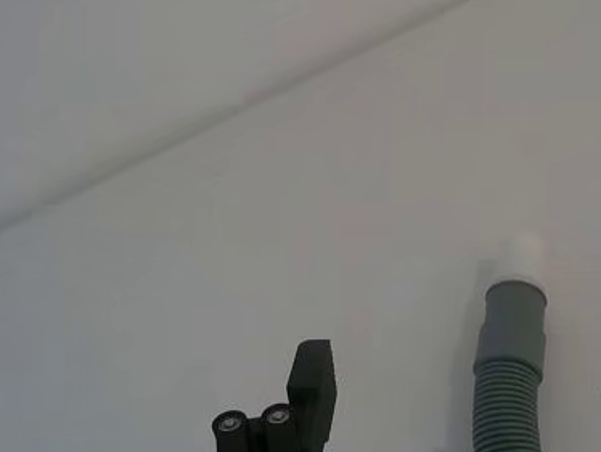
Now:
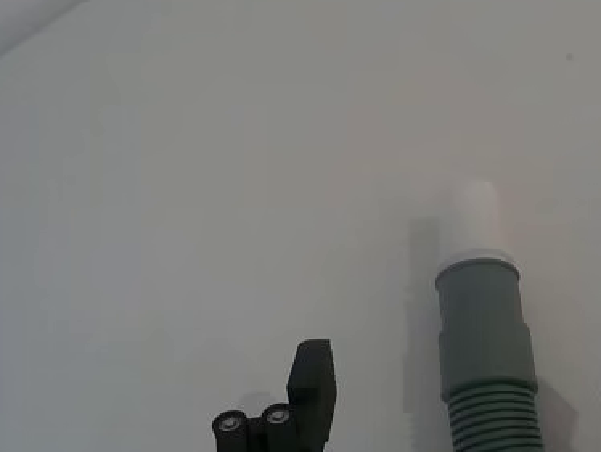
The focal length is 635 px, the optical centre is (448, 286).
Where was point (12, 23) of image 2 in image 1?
[248, 106]
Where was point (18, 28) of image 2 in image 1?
[251, 109]
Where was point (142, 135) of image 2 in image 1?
[314, 183]
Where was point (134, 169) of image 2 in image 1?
[305, 203]
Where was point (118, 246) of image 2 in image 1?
[286, 248]
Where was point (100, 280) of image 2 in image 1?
[271, 266]
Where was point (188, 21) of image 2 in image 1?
[358, 115]
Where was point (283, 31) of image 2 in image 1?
[419, 127]
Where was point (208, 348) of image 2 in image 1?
[329, 316]
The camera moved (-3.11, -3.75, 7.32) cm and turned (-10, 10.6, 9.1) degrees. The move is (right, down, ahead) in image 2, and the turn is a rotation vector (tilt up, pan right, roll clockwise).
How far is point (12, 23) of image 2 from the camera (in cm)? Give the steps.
Match in image 1: (248, 106)
Lens distortion: too large to triangulate
Depth by eye ≈ 23.3 cm
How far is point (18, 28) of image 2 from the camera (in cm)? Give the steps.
Match in image 1: (251, 109)
Lens distortion: too large to triangulate
Depth by eye ≈ 23.4 cm
